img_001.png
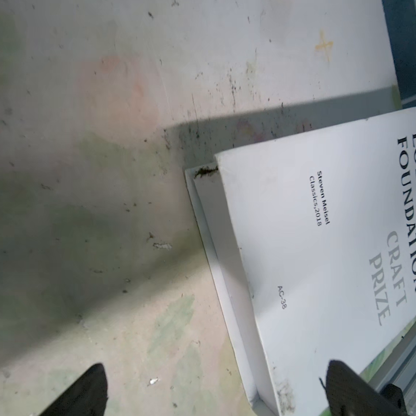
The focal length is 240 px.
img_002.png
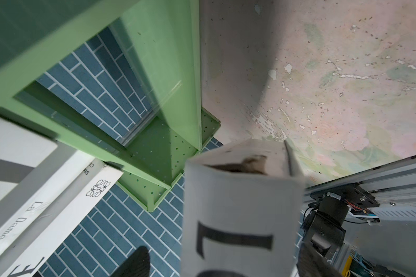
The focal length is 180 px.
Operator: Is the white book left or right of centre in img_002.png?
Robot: left
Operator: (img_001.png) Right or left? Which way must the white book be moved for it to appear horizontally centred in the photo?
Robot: left
